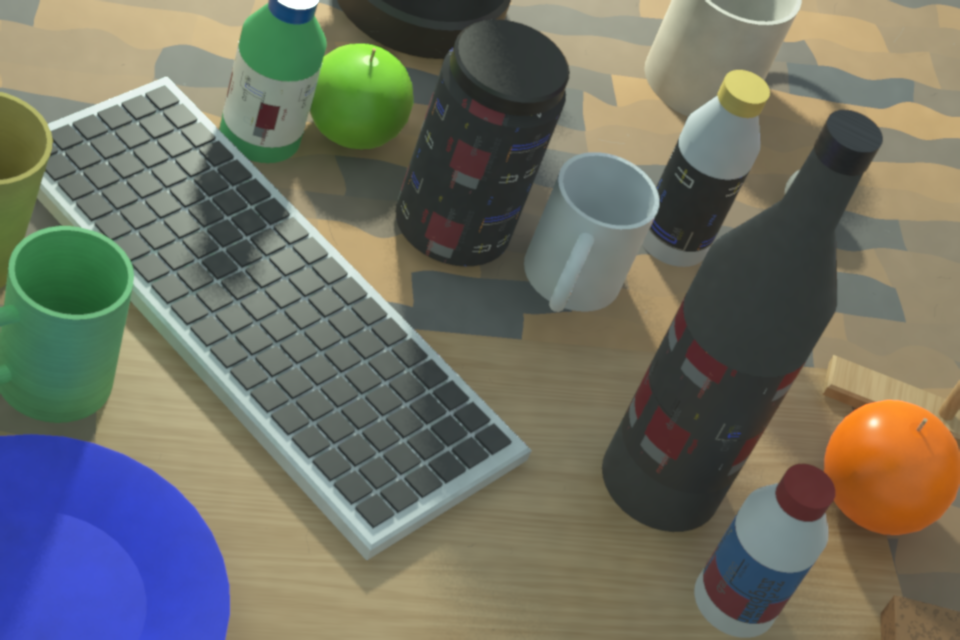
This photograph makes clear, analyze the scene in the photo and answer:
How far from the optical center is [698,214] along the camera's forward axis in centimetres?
130.8

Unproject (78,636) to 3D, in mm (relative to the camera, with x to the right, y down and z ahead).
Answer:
(-209, 165, 1044)

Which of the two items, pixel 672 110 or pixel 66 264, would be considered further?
pixel 672 110

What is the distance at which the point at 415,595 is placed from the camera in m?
1.120

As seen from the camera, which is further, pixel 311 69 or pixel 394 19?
pixel 394 19

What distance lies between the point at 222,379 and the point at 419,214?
18.2cm

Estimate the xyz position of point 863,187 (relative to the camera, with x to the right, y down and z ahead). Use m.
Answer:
(0.277, -0.096, 1.449)

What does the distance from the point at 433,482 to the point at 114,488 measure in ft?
0.595

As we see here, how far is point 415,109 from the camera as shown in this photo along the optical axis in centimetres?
137.9

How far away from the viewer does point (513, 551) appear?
1.157 m

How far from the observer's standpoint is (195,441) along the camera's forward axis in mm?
1149

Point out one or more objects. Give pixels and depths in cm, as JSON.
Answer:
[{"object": "bottle", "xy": [274, 80], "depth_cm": 125.3}]

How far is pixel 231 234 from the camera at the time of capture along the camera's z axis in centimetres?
123.6

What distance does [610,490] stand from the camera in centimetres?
120.1

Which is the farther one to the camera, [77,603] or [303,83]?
[303,83]

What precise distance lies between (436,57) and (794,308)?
44.5 cm

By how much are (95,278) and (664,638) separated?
0.382 m

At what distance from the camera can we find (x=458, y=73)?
3.910 feet
